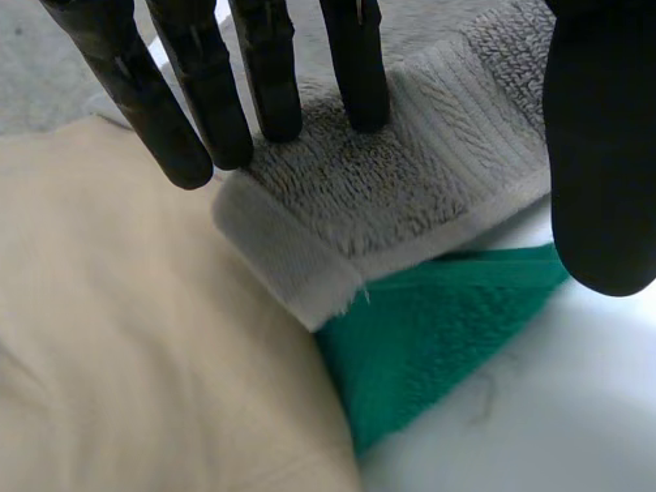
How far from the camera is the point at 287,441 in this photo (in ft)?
0.510

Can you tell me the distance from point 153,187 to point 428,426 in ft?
0.489

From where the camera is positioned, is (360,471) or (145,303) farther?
(145,303)

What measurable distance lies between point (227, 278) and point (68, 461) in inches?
3.13

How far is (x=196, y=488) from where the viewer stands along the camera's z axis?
156 millimetres

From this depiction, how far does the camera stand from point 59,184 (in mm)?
222

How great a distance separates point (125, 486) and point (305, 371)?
0.218 ft

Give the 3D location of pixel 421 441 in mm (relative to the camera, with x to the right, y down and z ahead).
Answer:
(27, 56, 145)

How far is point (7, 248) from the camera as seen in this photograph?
0.207 meters

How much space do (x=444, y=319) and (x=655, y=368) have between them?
0.184 ft

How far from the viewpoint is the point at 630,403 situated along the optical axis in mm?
124

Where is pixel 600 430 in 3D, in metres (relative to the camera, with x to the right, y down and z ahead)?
(0.069, 0.046, 0.125)

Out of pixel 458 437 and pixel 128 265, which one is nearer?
pixel 458 437

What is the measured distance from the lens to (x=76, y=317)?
0.626 feet

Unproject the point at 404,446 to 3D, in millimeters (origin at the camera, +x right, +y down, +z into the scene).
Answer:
(22, 58, 147)

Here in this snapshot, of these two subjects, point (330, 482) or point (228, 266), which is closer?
point (330, 482)

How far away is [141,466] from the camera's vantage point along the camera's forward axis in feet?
0.537

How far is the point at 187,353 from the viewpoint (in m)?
0.178

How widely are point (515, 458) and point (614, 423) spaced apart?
1.04 inches

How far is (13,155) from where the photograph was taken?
239mm
